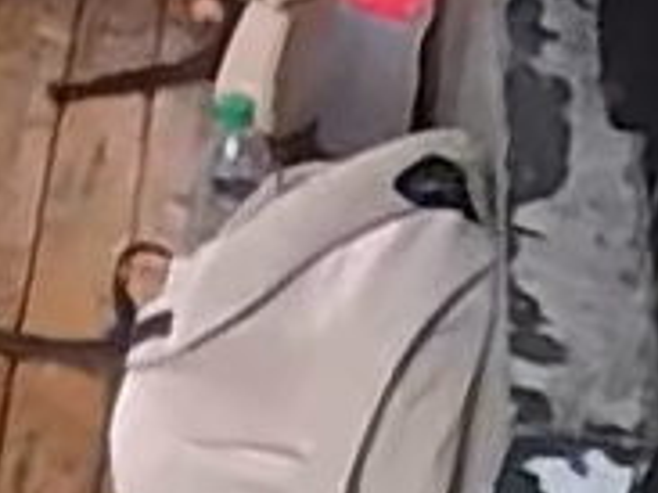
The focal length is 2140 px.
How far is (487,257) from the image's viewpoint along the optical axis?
161.3cm

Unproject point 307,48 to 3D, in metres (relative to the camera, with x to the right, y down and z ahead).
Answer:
(-0.021, -0.189, 2.052)

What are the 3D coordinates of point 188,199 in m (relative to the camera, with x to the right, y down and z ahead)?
(-0.137, -0.046, 2.091)

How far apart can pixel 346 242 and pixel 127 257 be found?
1.104 feet

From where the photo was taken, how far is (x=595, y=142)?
5.407 feet

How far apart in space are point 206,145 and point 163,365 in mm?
408

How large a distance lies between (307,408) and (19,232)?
0.473 metres

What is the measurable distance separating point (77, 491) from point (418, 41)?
50.4 centimetres

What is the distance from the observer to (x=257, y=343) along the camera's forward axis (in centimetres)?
172.6

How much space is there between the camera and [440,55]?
184.2 centimetres

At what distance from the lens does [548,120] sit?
5.584ft

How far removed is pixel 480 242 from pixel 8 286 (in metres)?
0.542

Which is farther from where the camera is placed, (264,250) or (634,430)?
(264,250)

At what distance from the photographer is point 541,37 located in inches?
69.68

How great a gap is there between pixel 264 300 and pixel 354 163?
131mm

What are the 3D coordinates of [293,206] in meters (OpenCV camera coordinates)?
(-0.030, -0.032, 1.761)

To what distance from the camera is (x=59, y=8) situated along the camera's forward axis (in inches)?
88.09

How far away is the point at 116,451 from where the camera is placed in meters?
1.775

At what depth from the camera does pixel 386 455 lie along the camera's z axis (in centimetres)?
164.7
